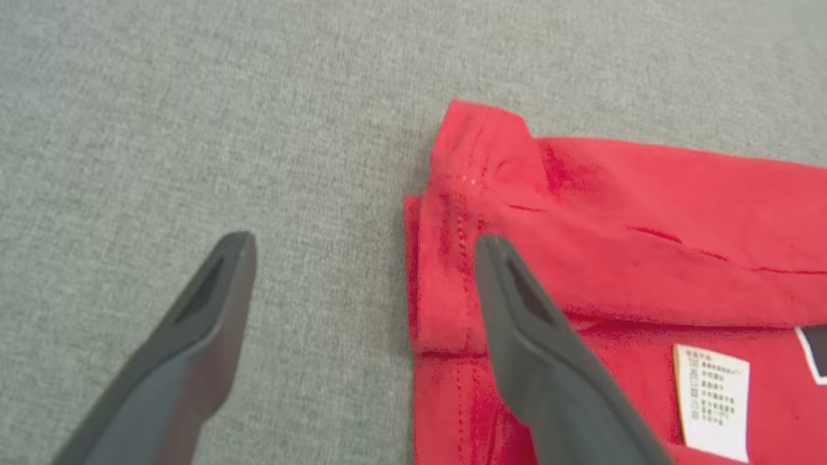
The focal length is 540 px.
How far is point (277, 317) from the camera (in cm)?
14.9
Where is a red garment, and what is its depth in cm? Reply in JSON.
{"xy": [702, 249], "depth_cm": 18.3}
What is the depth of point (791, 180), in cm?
22.1
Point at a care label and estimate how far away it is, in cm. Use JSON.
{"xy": [712, 375], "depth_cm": 16.8}
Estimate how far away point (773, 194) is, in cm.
21.4
